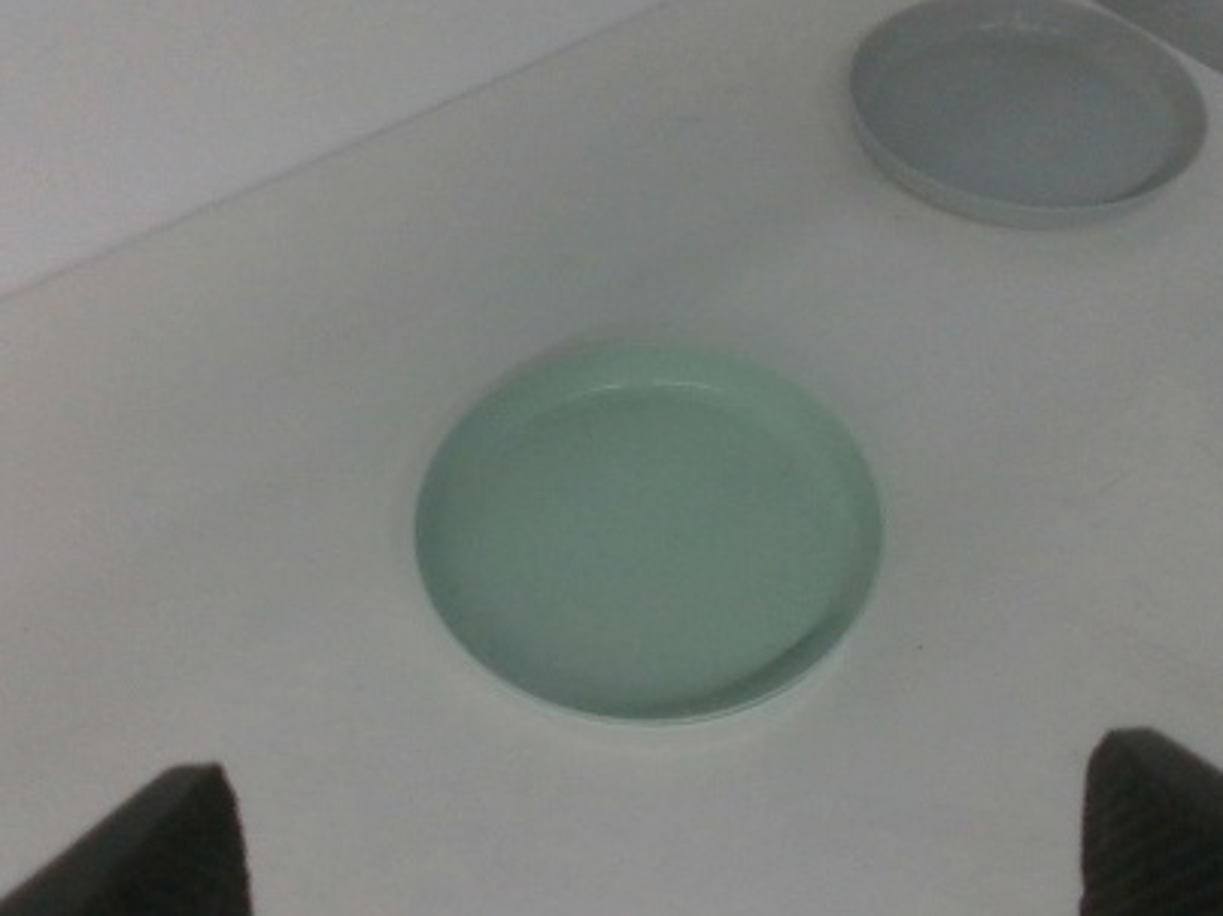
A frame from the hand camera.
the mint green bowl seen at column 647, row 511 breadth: 18.9 cm.
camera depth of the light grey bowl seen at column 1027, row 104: 74.8 cm.
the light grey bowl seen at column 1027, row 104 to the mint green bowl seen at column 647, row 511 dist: 34.6 cm.
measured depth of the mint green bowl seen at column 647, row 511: 57.7 cm.
